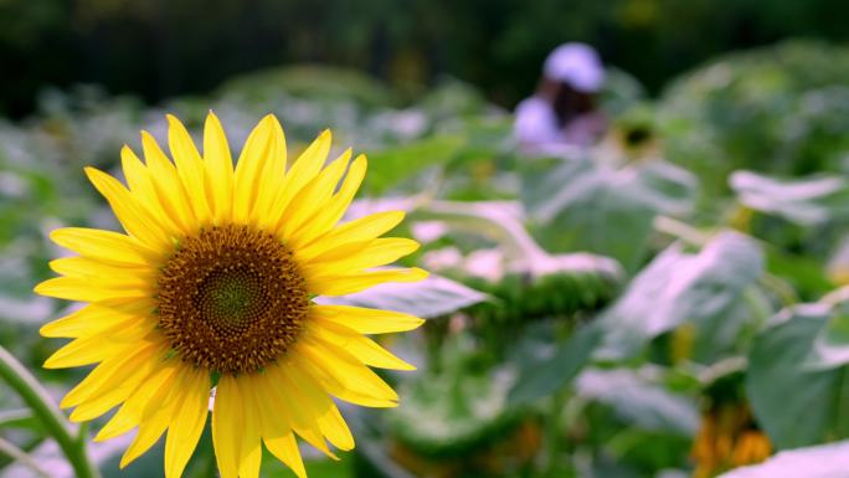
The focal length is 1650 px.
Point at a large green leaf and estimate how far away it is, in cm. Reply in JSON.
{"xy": [680, 292], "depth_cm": 181.5}
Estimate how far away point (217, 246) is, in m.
1.586
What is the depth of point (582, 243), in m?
2.096
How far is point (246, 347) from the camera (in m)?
1.575
